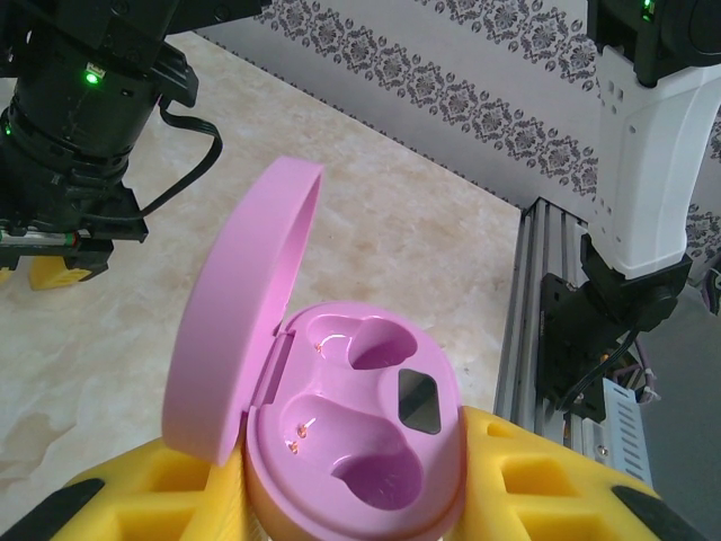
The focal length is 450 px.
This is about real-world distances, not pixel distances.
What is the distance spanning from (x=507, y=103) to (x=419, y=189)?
0.687ft

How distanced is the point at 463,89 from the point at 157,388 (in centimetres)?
60.6

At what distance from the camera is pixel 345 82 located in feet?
2.423

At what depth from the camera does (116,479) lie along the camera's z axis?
62 millimetres

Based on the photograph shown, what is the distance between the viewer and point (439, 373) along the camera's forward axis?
0.308 ft

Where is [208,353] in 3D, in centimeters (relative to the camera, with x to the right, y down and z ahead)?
(-2.0, 1.1, 6.0)

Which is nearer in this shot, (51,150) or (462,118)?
(51,150)

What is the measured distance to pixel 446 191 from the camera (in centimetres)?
63.5

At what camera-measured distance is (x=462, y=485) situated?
0.074m

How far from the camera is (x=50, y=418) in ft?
0.868

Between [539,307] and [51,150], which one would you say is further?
[539,307]

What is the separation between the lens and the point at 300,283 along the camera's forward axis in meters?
0.413

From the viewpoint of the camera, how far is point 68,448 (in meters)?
0.257

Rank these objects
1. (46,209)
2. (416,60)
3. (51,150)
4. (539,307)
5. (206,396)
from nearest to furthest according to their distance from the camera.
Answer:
(206,396) < (51,150) < (46,209) < (539,307) < (416,60)

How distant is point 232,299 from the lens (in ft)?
0.200

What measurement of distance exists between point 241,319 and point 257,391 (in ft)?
0.077

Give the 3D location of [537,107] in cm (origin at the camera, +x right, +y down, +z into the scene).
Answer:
(27.6, -24.8, 65.6)

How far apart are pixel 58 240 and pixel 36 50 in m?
0.105

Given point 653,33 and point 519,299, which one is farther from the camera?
point 519,299

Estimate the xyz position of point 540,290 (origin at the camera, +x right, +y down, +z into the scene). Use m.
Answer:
(0.232, 0.020, 0.548)

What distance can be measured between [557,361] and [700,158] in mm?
235

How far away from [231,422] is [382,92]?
0.738 metres

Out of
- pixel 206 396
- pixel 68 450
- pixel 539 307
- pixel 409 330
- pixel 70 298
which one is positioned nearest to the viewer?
pixel 206 396
